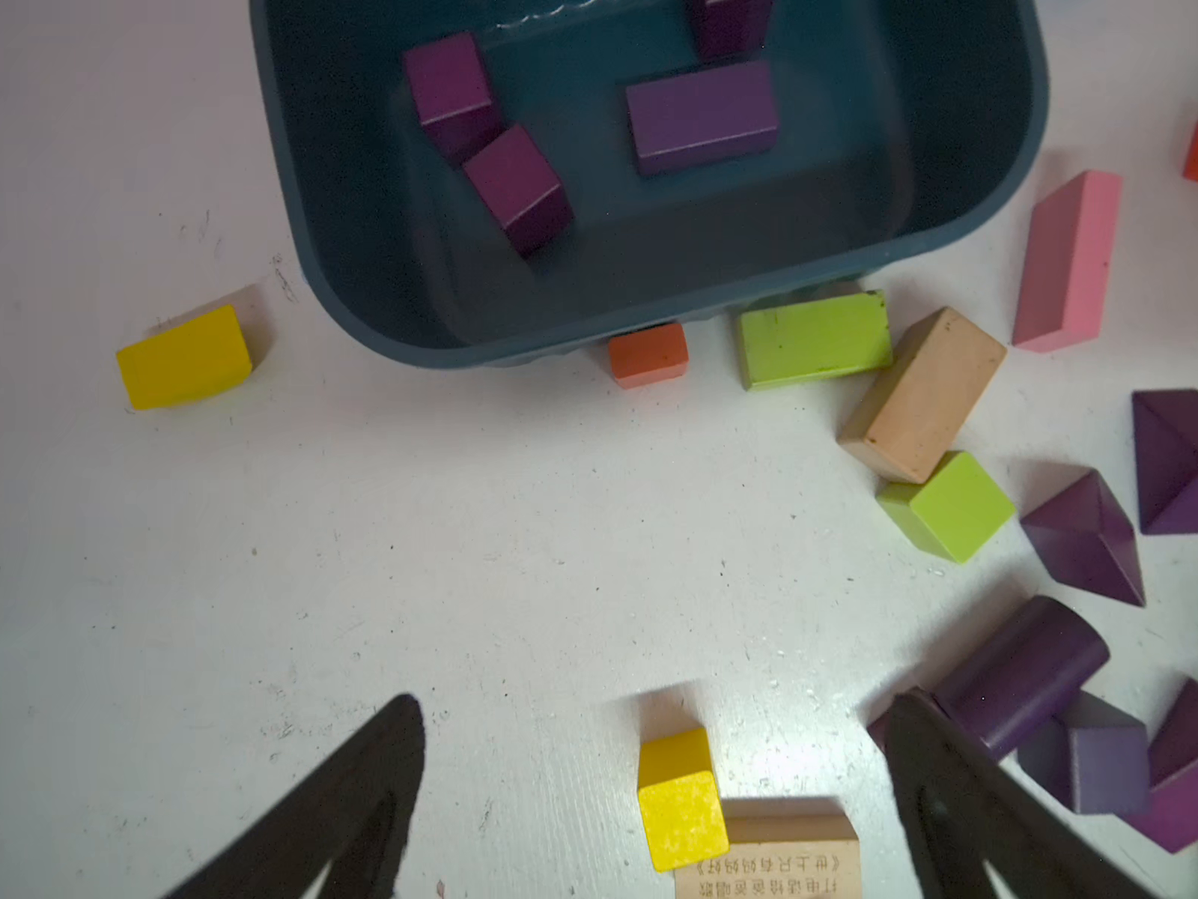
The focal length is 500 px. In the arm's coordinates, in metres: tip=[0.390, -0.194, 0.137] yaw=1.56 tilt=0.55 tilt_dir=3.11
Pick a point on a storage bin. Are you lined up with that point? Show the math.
Storage bin: at (337, 234)
Where the gripper would land: (650, 593)
Gap right in the image ≈ -0.106 m
Gap up in the image ≈ 0.124 m
Image right, in the arm's axes = (cos(yaw), sin(yaw)) = (cos(1.56), sin(1.56)) = (0.011, 1.000)
Image up, in the arm's axes = (-sin(yaw), cos(yaw)) = (-1.000, 0.011)
Move = gap right × image right + gap up × image up = -0.106 × (0.011, 1.000) + 0.124 × (-1.000, 0.011) = (-0.125, -0.105) m
New position = tip + move = (0.390, -0.194) + (-0.125, -0.105) = (0.265, -0.299) m
Distance to move = √((-0.125)² + (-0.105)²) = 0.163 m
Lined up (within 0.02 m)? 0.163 ≥ 0.02, so no
